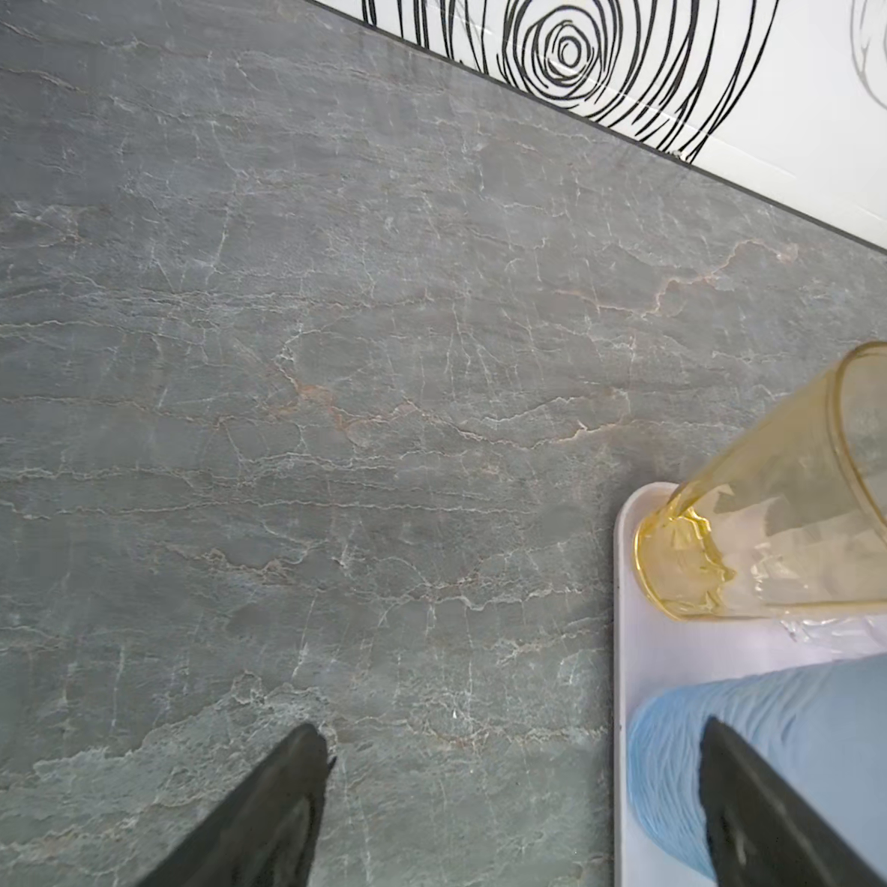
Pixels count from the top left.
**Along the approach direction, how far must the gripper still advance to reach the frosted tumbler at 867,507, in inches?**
around 2.3 in

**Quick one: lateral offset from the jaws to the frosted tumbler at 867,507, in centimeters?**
right: 10.0 cm

